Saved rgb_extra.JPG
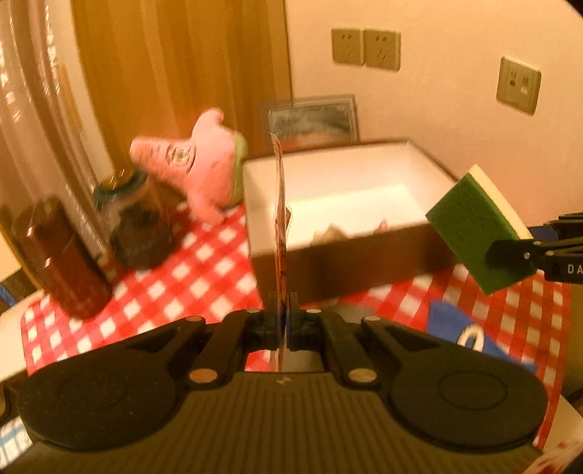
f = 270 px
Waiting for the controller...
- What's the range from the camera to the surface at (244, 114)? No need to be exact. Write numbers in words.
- sixty-one centimetres
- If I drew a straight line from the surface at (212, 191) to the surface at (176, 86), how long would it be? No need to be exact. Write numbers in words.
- twenty-three centimetres
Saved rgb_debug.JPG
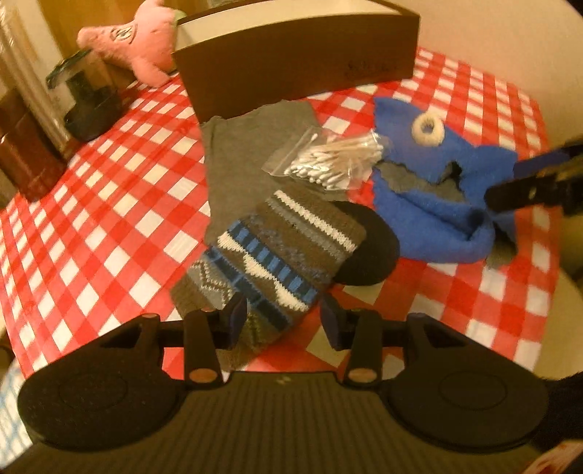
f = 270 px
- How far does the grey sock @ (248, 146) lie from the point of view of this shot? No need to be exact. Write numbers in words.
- thirty centimetres
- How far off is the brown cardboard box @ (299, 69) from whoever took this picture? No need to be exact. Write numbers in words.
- thirty-one centimetres
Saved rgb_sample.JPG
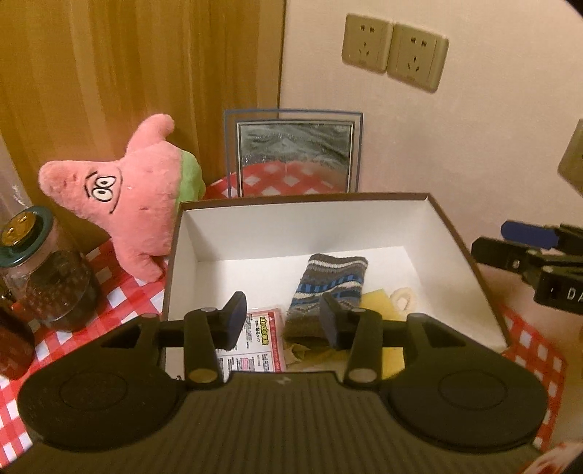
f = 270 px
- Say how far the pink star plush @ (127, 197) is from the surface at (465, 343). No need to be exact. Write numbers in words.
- thirty-five centimetres
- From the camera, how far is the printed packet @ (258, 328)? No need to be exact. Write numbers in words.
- thirty-two centimetres
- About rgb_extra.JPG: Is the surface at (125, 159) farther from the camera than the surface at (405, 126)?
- nope
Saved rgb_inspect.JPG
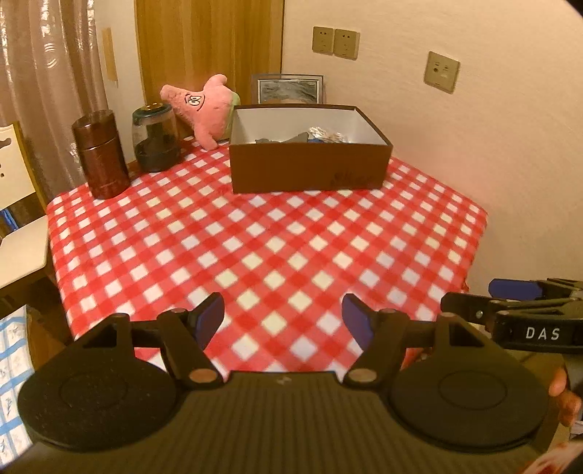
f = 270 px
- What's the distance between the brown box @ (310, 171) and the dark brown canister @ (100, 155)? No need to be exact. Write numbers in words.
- forty-seven centimetres
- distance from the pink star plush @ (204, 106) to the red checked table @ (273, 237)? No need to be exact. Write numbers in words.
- forty-three centimetres
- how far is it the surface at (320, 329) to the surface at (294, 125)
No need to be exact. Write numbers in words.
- fifty-six centimetres
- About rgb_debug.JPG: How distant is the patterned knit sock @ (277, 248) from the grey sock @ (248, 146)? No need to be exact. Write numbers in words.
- fifteen centimetres
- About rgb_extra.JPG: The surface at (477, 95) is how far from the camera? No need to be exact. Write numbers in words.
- thirty-seven centimetres
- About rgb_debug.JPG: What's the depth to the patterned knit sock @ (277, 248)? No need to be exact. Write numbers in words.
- twenty centimetres
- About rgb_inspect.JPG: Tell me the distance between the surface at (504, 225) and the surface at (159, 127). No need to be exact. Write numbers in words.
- ninety-two centimetres
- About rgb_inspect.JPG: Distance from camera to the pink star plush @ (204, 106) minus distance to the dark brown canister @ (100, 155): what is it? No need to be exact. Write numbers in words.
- sixteen centimetres
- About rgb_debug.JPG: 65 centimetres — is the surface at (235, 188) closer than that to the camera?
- yep
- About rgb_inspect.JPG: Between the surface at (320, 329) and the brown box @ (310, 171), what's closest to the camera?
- the surface at (320, 329)
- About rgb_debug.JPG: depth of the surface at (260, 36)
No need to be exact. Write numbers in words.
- twenty-five centimetres
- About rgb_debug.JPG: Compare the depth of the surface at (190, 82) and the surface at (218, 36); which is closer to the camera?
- the surface at (218, 36)
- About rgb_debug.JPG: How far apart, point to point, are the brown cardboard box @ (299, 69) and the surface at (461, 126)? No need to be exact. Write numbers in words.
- twenty-three centimetres
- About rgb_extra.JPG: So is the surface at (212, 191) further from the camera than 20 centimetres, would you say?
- yep
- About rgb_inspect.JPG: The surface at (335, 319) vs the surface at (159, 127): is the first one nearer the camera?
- yep
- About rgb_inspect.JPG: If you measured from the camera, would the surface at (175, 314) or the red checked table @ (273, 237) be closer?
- the surface at (175, 314)
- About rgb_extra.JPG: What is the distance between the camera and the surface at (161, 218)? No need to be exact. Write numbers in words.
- forty-three centimetres
